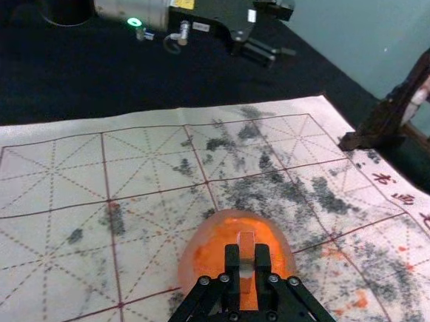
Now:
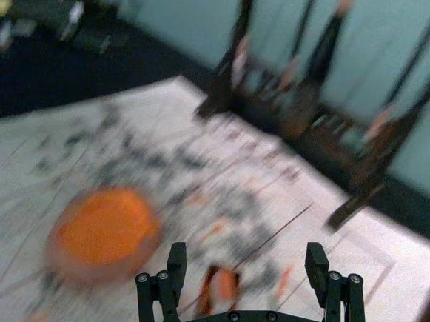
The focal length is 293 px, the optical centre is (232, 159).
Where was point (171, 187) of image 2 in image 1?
[307, 228]
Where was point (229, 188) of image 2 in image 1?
[377, 250]
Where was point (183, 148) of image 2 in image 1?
[322, 182]
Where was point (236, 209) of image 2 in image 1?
[384, 281]
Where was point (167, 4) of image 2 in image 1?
[323, 10]
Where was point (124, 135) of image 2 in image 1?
[263, 151]
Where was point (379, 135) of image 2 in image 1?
out of view
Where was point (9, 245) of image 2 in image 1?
[147, 249]
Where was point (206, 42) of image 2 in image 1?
[359, 59]
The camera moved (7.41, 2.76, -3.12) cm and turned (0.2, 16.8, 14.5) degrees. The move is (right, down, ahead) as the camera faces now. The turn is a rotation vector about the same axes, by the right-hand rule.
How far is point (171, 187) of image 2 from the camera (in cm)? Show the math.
Same point in image 1: (307, 228)
Lens distortion: small
Without the rotation = (307, 228) rotated by (-0.2, -16.8, -14.5) degrees = (235, 217)
Parallax in x = 235 - 171 = 64 px
Pixels from centre = 235 - 232 = 3 px
Depth = (focal length * move right - pixels from centre * move ahead) / parallax = (293 * 7.41 - 3 * (-3.12)) / 64 = (2171.13 - (-9.36)) / 64 = 2180.49 / 64 = 34.1 cm
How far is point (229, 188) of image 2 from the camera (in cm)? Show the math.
Same point in image 1: (377, 250)
Lens distortion: small
Without the rotation = (377, 250) rotated by (-0.2, -16.8, -14.5) degrees = (298, 217)
Parallax in x = 298 - 229 = 69 px
Pixels from centre = 298 - 232 = 66 px
Depth = (focal length * move right - pixels from centre * move ahead) / parallax = (293 * 7.41 - 66 * (-3.12)) / 69 = (2171.13 - (-205.92)) / 69 = 2377.05 / 69 = 34.5 cm
